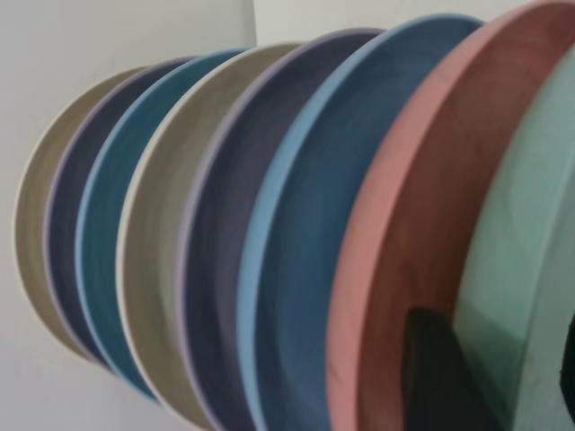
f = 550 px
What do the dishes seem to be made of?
Matte plastic or a similar material
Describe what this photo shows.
A row of round plates or shallow dishes in different colours, including beige, purple, blue, pink and pale green, overlap one another against a pale background. Dark, blurry shapes that look like gripper fingers reach in at the lower right.
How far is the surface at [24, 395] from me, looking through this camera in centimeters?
34.1 centimetres
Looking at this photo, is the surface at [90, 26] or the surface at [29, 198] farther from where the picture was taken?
The surface at [90, 26]
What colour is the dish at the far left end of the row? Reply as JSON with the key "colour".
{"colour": "beige"}
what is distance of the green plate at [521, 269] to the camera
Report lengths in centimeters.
9.4 centimetres
